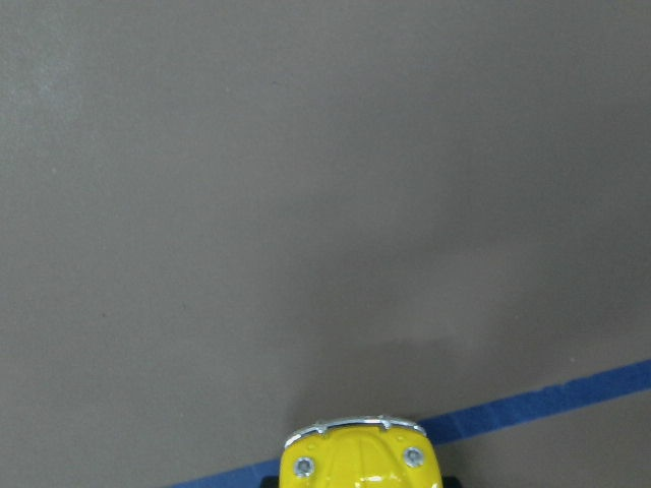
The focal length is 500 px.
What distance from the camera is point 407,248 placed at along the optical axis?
167 mm

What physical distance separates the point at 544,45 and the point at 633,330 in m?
0.099

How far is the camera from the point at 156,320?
0.559ft

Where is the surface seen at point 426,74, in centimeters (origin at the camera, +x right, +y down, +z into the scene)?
(1.9, -5.6, 16.5)

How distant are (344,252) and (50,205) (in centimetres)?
10.2

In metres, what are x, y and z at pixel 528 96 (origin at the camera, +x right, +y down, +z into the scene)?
(0.052, -0.049, 0.164)

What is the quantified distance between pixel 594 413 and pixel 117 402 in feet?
0.536

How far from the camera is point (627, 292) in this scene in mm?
165

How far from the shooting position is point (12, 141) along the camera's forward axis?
0.169 metres

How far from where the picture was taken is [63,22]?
6.56 inches

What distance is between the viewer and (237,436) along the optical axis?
17.1cm

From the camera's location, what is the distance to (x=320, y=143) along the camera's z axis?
0.546ft

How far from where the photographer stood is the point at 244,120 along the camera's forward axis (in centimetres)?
16.7

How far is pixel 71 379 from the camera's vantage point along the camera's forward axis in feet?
0.565

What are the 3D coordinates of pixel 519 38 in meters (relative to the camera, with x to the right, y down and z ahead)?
(0.049, -0.068, 0.163)

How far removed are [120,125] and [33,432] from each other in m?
0.112

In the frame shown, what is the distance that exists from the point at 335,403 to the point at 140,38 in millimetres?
140

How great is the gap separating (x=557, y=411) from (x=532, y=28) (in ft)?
0.418
